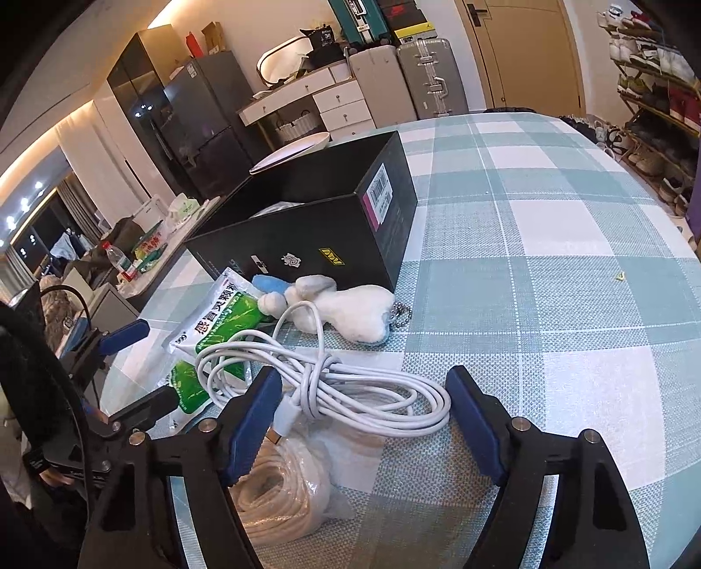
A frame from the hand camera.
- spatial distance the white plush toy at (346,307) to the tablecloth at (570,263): 15.2 centimetres
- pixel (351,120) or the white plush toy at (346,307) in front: the white plush toy at (346,307)
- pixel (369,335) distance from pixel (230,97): 251.9 centimetres
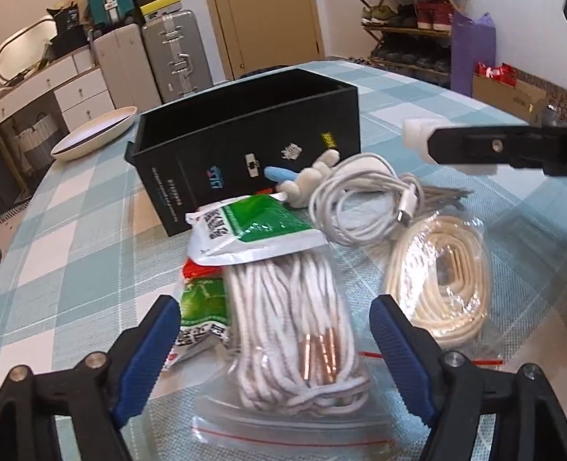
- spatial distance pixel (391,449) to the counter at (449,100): 44.2 centimetres
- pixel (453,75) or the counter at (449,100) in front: the counter at (449,100)
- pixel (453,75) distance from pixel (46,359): 160.0 centimetres
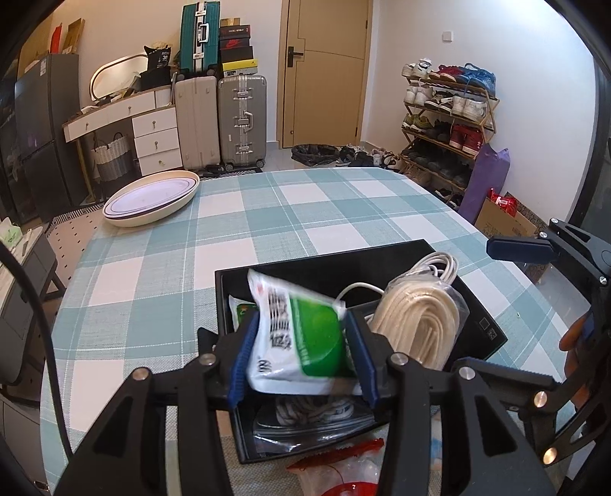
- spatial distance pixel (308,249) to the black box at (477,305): 20.3 centimetres
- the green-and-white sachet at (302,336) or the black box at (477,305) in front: the green-and-white sachet
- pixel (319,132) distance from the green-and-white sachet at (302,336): 245.4 centimetres
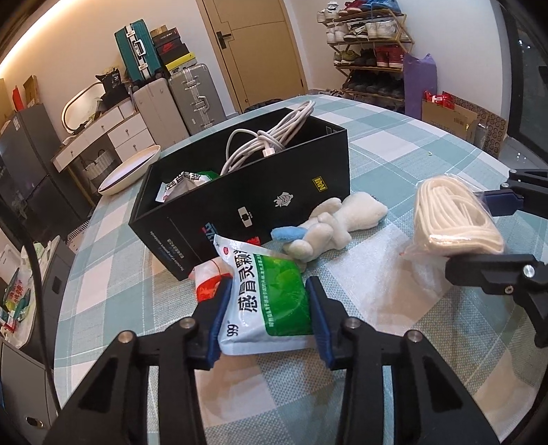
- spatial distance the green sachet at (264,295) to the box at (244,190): 7.3 centimetres
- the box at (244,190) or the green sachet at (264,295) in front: the green sachet
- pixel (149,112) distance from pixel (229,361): 187.7 centimetres
